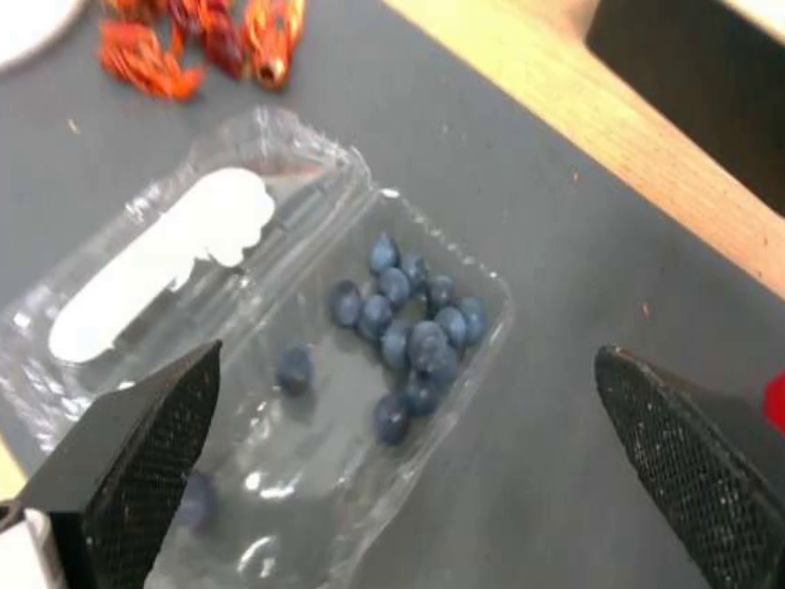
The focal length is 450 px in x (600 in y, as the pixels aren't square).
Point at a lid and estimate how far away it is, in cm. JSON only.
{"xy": [162, 269], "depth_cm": 23.1}
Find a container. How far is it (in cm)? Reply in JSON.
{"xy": [368, 373], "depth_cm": 25.5}
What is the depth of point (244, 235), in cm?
24.5
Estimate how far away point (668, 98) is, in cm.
40.9
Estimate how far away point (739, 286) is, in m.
0.332
